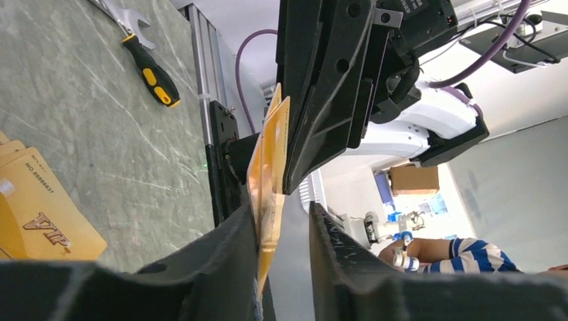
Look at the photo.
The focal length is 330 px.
Looking through the camera, the spot at pixel <172, 214> is about 35 cm away.
Weighing the spot at pixel <548, 204> against the spot at pixel <349, 6> for camera distance, the nearer is the spot at pixel <349, 6>.
Of the spot at pixel <373, 187> and the spot at pixel <197, 16>, the more distant from the viewpoint is the spot at pixel <373, 187>.
Measured from the camera, the spot at pixel <470, 201> is 246 cm away.
The image puts the spot at pixel <521, 134> at a depth of 247 cm.
